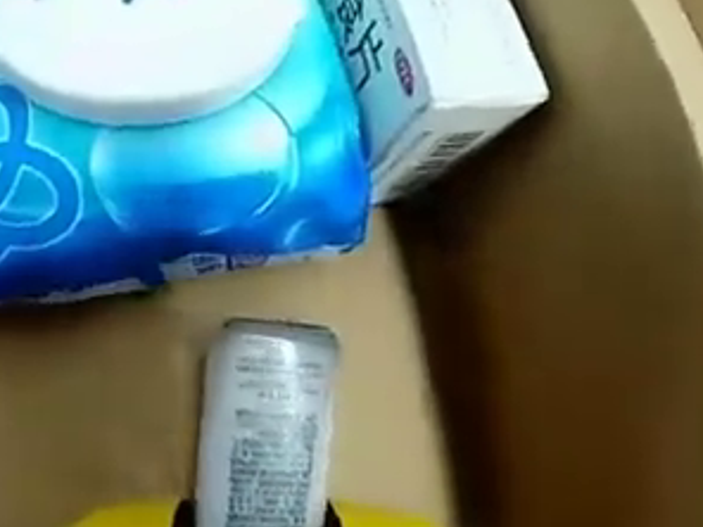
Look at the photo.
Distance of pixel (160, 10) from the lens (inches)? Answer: 2.9
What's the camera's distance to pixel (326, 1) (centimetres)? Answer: 11.2
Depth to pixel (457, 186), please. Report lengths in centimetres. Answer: 12.7
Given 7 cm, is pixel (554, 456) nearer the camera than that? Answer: No.
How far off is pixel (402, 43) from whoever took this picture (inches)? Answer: 3.3
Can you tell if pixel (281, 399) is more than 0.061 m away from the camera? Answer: Yes.
